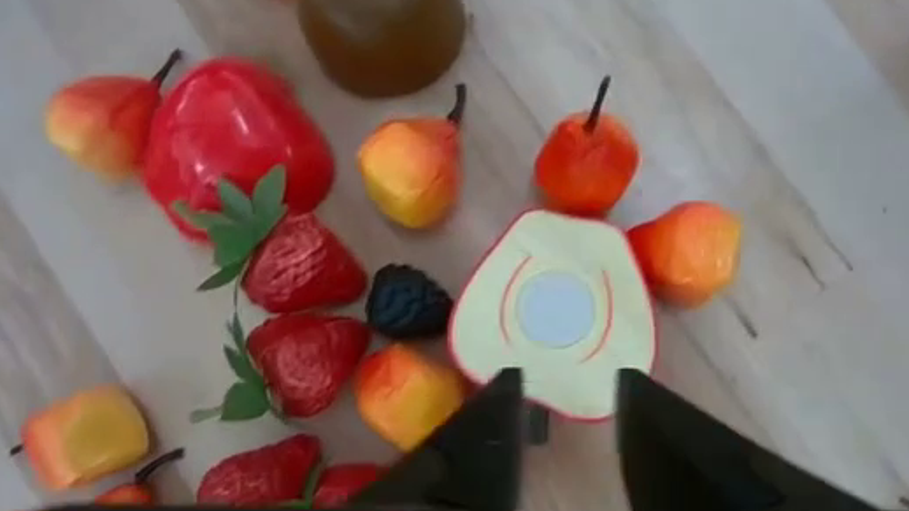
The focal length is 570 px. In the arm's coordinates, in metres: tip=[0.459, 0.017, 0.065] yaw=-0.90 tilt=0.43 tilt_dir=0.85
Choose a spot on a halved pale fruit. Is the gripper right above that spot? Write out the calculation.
Halved pale fruit: pixel (553, 311)
Going straight down, the gripper lands at: (570, 375)
Error right in the image ≈ -0.005 m
Error up in the image ≈ 0.017 m
Image right, in the arm's axes = (cos(yaw), sin(yaw)) = (cos(-0.90), sin(-0.90)) = (0.622, -0.783)
Image up, in the arm's axes = (-sin(yaw), cos(yaw)) = (0.783, 0.622)
Move = error right × image right + error up × image up = -0.005 × (0.622, -0.783) + 0.017 × (0.783, 0.622) = (0.010, 0.014) m
Target = tip + move = (0.459, 0.017) + (0.010, 0.014) = (0.469, 0.031) m
Length of the move = √(0.010² + 0.014²) = 0.017 m
Lined up (within 0.02 m)? 0.017 < 0.02, so yes
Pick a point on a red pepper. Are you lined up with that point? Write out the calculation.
Red pepper: pixel (232, 127)
Going straight down, the gripper lands at: (570, 375)
Error right in the image ≈ -0.101 m
Error up in the image ≈ 0.072 m
Image right, in the arm's axes = (cos(yaw), sin(yaw)) = (cos(-0.90), sin(-0.90)) = (0.622, -0.783)
Image up, in the arm's axes = (-sin(yaw), cos(yaw)) = (0.783, 0.622)
Move = error right × image right + error up × image up = -0.101 × (0.622, -0.783) + 0.072 × (0.783, 0.622) = (-0.006, 0.124) m
Target = tip + move = (0.459, 0.017) + (-0.006, 0.124) = (0.453, 0.141) m
Length of the move = √((-0.006)² + 0.124²) = 0.124 m
Lined up (within 0.02 m)? 0.124 ≥ 0.02, so no
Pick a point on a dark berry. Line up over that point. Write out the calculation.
Dark berry: pixel (407, 308)
Going straight down, the gripper lands at: (570, 375)
Error right in the image ≈ -0.048 m
Error up in the image ≈ 0.018 m
Image right, in the arm's axes = (cos(yaw), sin(yaw)) = (cos(-0.90), sin(-0.90)) = (0.622, -0.783)
Image up, in the arm's axes = (-sin(yaw), cos(yaw)) = (0.783, 0.622)
Move = error right × image right + error up × image up = -0.048 × (0.622, -0.783) + 0.018 × (0.783, 0.622) = (-0.016, 0.049) m
Target = tip + move = (0.459, 0.017) + (-0.016, 0.049) = (0.443, 0.066) m
Length of the move = √((-0.016)² + 0.049²) = 0.052 m
Lined up already (within 0.02 m)? 0.052 ≥ 0.02, so no
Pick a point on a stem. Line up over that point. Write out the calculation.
Stem: pixel (595, 113)
Going straight down, the gripper lands at: (570, 375)
Error right in the image ≈ 0.007 m
Error up in the image ≈ 0.066 m
Image right, in the arm's axes = (cos(yaw), sin(yaw)) = (cos(-0.90), sin(-0.90)) = (0.622, -0.783)
Image up, in the arm's axes = (-sin(yaw), cos(yaw)) = (0.783, 0.622)
Move = error right × image right + error up × image up = 0.007 × (0.622, -0.783) + 0.066 × (0.783, 0.622) = (0.056, 0.036) m
Target = tip + move = (0.459, 0.017) + (0.056, 0.036) = (0.515, 0.053) m
Length of the move = √(0.056² + 0.036²) = 0.067 m
Lined up already (within 0.02 m)? 0.067 ≥ 0.02, so no
